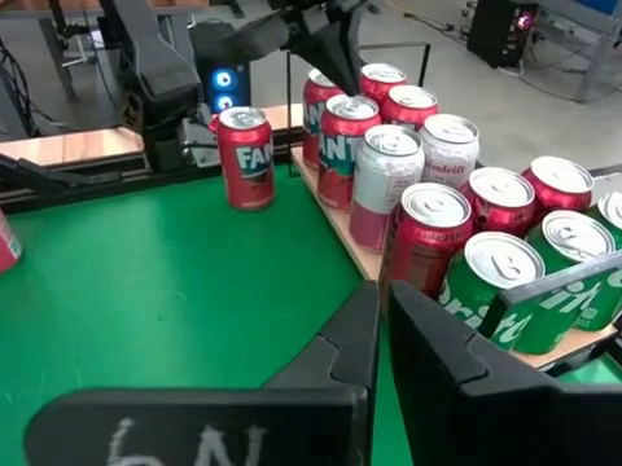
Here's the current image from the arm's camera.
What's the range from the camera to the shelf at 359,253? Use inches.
17.7
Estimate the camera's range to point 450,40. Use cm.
357.8
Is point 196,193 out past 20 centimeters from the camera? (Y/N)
Y.
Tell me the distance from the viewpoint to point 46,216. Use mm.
546
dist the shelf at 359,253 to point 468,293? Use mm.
186
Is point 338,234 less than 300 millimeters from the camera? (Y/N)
N.
